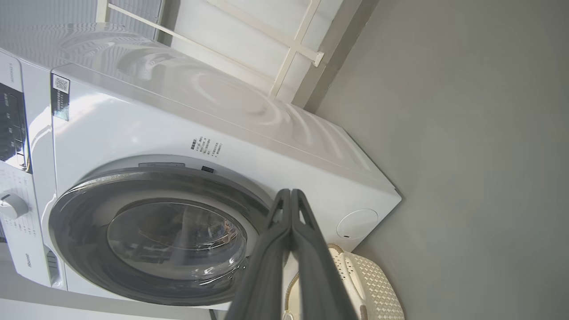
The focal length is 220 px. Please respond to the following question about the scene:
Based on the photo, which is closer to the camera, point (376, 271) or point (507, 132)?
point (507, 132)

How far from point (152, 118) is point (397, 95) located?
0.62 metres

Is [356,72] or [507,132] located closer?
[507,132]

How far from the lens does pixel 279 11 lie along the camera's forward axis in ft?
3.05

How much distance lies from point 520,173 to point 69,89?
2.218 feet

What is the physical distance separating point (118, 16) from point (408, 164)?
3.720 feet

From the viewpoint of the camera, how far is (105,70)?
1.080 ft

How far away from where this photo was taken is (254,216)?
381 mm

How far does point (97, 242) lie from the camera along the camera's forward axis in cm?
40.0

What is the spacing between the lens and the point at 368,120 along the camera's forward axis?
70.1 cm

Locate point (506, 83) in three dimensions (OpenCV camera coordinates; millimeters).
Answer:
(401, -134, 373)

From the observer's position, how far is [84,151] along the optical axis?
32.9cm

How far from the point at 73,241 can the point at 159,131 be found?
0.861 ft

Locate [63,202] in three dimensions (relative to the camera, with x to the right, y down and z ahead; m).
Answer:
(-0.340, 0.070, 0.315)

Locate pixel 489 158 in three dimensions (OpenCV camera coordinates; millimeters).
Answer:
(359, 3, 367)

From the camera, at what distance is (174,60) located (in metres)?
0.51

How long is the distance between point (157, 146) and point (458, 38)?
67.9 cm

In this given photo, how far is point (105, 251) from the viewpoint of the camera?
427 mm

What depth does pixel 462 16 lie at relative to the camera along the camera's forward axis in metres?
0.49

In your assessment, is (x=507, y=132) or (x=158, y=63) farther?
(x=158, y=63)

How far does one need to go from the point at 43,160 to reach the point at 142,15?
78.3 cm

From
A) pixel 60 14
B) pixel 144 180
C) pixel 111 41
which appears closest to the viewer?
pixel 144 180

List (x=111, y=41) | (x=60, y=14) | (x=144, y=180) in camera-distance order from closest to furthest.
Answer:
(x=144, y=180) → (x=111, y=41) → (x=60, y=14)
